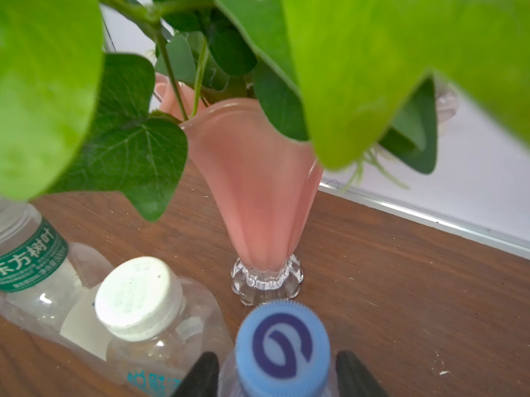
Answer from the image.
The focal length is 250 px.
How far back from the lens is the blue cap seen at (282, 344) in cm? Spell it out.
nine centimetres
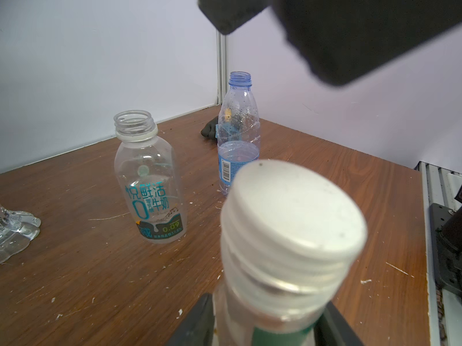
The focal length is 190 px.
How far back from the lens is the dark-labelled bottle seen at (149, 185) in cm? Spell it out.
twenty-two centimetres
